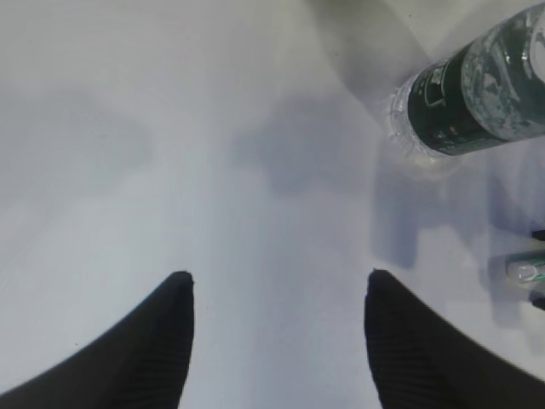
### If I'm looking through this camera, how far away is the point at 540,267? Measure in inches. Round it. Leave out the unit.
12

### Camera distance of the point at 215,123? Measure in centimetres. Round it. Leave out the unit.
25

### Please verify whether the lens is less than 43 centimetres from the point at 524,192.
yes

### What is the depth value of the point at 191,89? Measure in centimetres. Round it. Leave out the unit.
25

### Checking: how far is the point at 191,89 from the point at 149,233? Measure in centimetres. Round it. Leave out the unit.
9

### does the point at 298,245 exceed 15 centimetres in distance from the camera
yes

